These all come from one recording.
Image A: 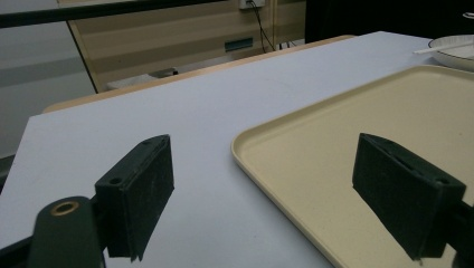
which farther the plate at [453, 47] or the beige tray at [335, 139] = plate
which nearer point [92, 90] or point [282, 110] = point [282, 110]
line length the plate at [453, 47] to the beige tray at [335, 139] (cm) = 38.1
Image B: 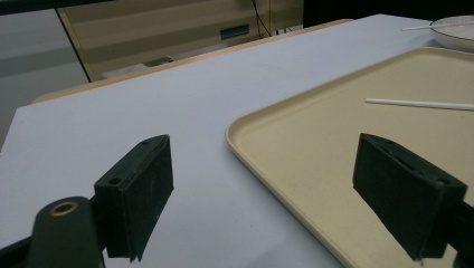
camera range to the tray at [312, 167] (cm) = 20.1
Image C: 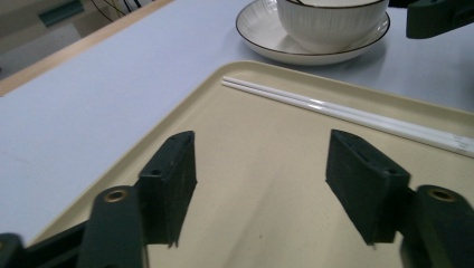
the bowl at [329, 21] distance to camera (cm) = 22.3
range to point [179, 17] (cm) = 40.3
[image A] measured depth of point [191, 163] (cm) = 24.1
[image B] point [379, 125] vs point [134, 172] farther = point [379, 125]
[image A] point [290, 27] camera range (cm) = 162.5
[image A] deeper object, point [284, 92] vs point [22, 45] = point [22, 45]
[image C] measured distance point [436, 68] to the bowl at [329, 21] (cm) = 12.9
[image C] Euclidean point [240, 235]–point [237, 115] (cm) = 11.1
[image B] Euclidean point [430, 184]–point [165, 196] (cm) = 8.3
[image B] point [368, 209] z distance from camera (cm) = 16.5
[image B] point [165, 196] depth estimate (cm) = 9.0
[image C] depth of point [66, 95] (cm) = 28.2
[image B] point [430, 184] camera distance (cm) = 6.4
